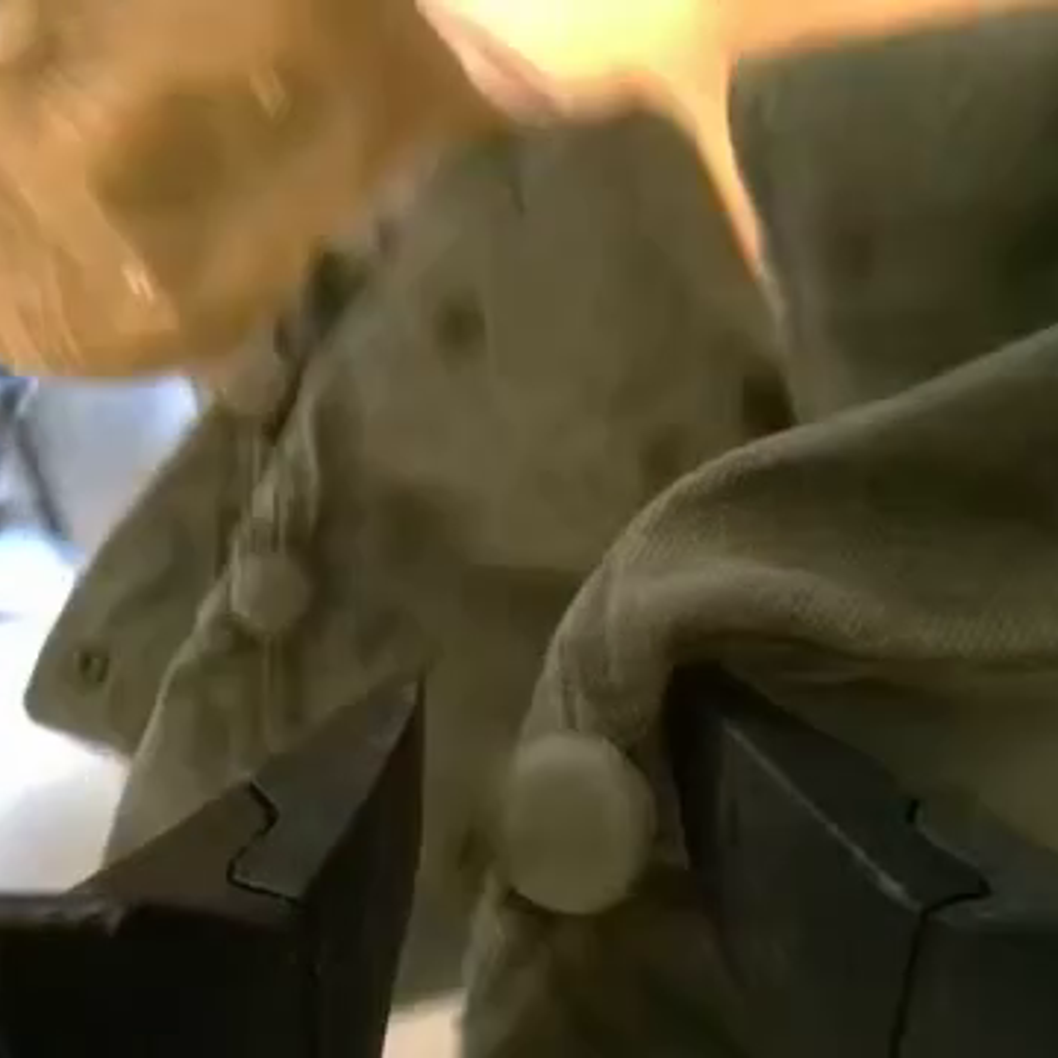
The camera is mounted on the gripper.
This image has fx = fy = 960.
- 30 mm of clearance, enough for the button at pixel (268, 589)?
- yes
